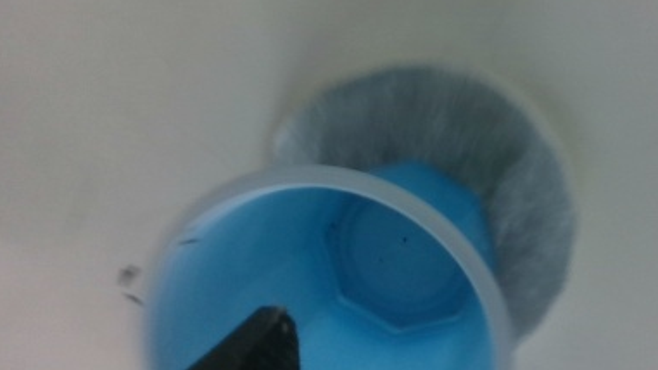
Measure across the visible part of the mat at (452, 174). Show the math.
Real size: about 7.8 cm
Opposite edges: (332, 86), (569, 261)
Apparent size = sqrt((569 - 332)^2 + (261 - 86)^2) = 295 px
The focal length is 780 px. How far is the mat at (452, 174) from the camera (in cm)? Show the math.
Distance = focal length * real size / apparent size = 780 * 7.8 / 295 = 20.6 cm
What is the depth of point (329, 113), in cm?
20.6
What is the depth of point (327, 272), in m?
0.216
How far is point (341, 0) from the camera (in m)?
0.204
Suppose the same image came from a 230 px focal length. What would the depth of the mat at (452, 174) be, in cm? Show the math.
Distance = focal length * real size / apparent size = 230 * 7.8 / 295 = 6.1 cm
